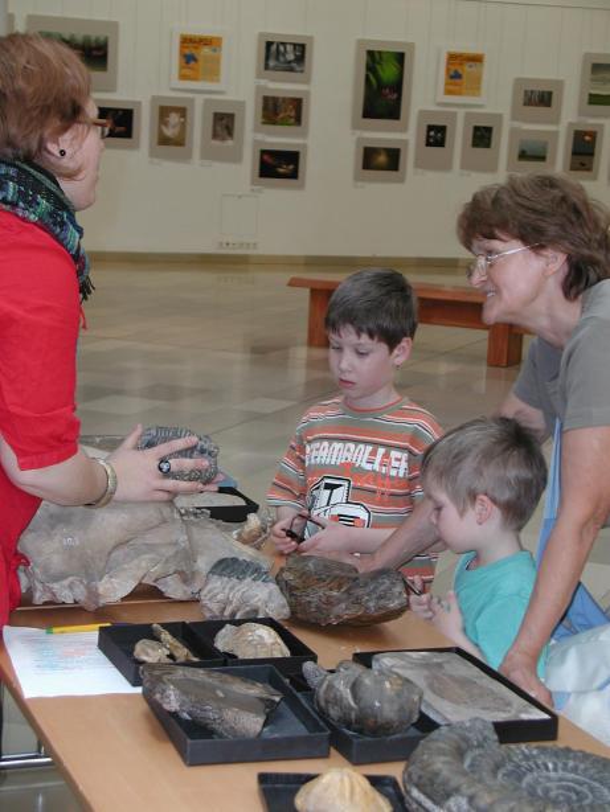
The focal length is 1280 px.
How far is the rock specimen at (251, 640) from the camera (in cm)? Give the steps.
Edges: (214, 646), (285, 643)
Actual span ≈ 13.5 cm
Apparent span = √((285 - 214)² + (646 - 643)²) = 71 px
Depth = focal length × actual span / apparent span = 1280 × 13.5 / 71 = 243.4 cm
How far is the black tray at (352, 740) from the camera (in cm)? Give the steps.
Edges: (304, 702), (437, 726)
Actual span ≈ 21.5 cm
Apparent span = √((437 - 304)² + (726 - 702)²) = 135 px
Depth = focal length × actual span / apparent span = 1280 × 21.5 / 135 = 203.9 cm
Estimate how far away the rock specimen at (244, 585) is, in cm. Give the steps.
Edges: (199, 601), (286, 601)
Actual span ≈ 18.1 cm
Apparent span = 286 - 199 = 87 px
Depth = focal length × actual span / apparent span = 1280 × 18.1 / 87 = 266.3 cm
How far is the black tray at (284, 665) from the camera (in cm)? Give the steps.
Edges: (193, 635), (315, 653)
Actual span ≈ 23.3 cm
Apparent span = √((315 - 193)² + (653 - 635)²) = 123 px
Depth = focal length × actual span / apparent span = 1280 × 23.3 / 123 = 242.5 cm
